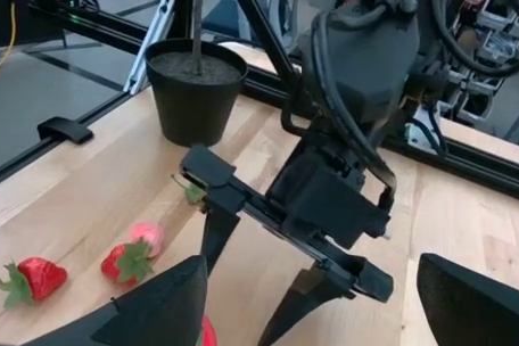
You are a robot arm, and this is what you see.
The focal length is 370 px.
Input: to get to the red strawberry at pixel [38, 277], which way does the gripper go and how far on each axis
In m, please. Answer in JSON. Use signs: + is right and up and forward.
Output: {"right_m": -0.189, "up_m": -0.090, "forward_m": 0.142}
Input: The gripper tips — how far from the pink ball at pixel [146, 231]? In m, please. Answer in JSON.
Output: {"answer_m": 0.246}
